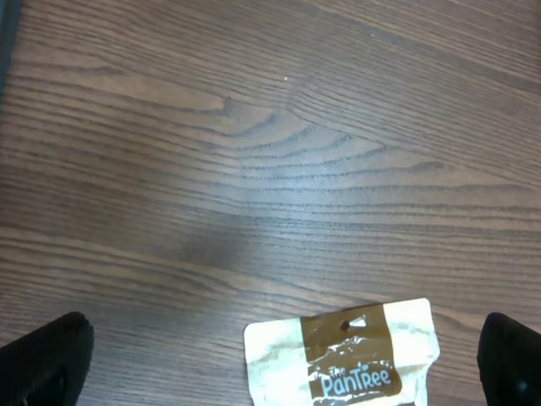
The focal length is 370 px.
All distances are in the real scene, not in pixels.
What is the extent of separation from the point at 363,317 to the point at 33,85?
0.289 meters

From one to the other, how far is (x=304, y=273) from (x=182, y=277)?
0.092 metres

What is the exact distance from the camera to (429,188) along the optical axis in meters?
0.301

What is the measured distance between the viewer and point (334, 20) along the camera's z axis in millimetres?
285

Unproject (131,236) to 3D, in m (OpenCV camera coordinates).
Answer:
(-0.098, 0.023, 0.259)

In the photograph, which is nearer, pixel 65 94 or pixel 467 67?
pixel 65 94

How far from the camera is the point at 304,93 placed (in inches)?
11.05

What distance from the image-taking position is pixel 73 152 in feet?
0.826

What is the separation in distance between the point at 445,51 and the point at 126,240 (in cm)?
29.5

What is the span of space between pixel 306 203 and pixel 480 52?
203mm

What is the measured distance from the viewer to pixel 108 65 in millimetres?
255

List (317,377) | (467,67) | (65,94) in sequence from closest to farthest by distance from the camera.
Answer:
1. (65,94)
2. (317,377)
3. (467,67)

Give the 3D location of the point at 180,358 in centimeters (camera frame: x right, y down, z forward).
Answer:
(-6.5, 11.3, 26.6)

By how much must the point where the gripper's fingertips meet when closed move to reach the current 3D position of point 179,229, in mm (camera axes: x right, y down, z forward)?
(-66, -15, 170)

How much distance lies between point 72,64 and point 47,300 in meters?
0.161

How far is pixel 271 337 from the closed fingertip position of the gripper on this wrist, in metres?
0.194

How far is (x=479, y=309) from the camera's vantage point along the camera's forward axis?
312 millimetres

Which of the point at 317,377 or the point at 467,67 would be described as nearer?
the point at 317,377

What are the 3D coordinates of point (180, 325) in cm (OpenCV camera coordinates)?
(-6.5, 8.9, 26.6)

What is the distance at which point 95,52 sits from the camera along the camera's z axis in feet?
0.832

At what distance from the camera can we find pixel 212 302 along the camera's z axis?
0.886 ft

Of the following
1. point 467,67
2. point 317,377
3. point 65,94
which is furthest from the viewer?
point 467,67

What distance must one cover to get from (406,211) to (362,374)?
0.133 meters

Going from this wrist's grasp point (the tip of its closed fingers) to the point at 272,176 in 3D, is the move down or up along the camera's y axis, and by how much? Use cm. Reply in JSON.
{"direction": "up", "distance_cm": 5.4}

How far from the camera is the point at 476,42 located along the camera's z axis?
0.308 m

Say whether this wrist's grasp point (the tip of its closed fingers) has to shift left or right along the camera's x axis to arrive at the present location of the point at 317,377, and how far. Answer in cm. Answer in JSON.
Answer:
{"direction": "right", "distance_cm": 3.4}
